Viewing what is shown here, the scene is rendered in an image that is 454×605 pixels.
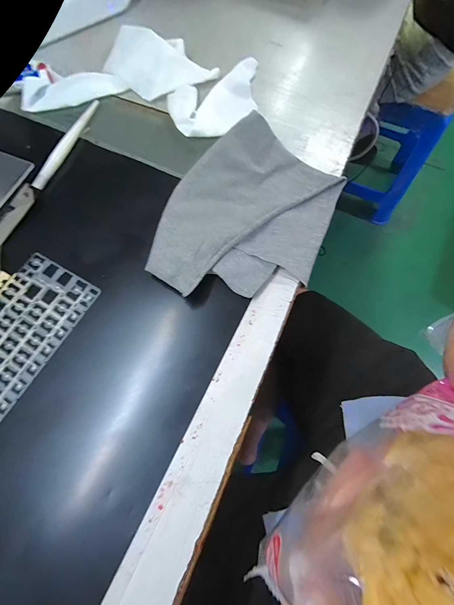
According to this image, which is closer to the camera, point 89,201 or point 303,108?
point 89,201

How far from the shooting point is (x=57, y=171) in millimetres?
284

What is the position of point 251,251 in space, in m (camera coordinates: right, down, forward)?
(0.022, -0.045, 0.247)

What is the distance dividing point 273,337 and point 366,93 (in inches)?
11.89

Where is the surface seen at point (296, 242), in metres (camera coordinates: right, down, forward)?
(0.063, -0.054, 0.254)

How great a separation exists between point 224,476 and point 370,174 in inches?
57.03

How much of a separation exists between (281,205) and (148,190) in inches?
5.28

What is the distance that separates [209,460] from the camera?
201mm

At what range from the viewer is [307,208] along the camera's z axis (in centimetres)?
26.9

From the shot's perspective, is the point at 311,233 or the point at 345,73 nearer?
the point at 311,233

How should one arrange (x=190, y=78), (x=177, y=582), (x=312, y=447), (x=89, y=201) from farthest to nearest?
(x=312, y=447), (x=190, y=78), (x=89, y=201), (x=177, y=582)

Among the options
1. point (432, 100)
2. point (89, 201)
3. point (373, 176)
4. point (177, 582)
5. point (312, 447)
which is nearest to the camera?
point (177, 582)

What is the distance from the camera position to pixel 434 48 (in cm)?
72.4

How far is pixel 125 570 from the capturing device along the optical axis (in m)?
0.18

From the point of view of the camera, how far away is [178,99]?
0.31m

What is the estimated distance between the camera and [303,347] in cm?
62.4

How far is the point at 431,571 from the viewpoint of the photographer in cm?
9.8

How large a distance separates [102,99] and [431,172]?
5.284 feet

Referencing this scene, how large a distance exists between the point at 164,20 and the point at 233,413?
49.2 cm

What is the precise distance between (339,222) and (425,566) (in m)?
1.32

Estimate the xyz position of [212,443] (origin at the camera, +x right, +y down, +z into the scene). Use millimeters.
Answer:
(-11, 103, 205)

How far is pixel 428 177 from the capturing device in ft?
4.45

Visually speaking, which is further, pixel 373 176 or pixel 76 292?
pixel 373 176
